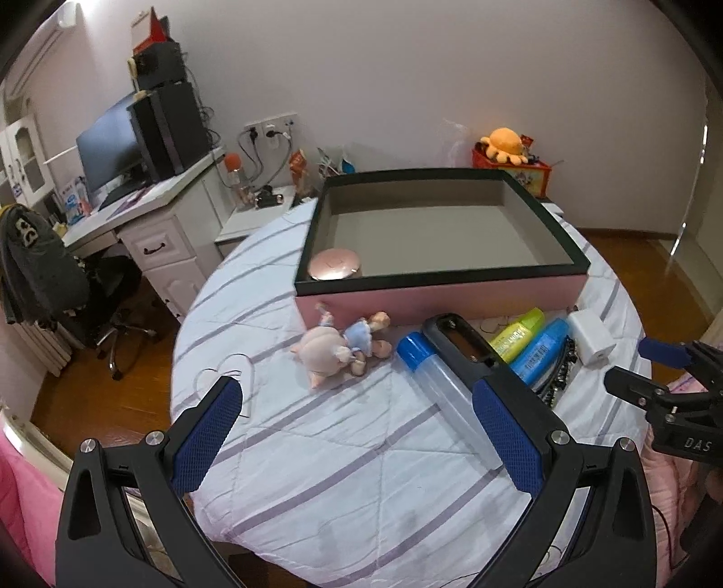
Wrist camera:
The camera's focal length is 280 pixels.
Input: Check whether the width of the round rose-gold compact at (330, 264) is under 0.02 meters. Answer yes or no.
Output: no
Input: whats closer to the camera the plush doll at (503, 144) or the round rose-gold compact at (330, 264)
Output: the round rose-gold compact
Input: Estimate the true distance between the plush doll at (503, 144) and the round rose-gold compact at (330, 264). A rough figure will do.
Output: about 1.07 meters
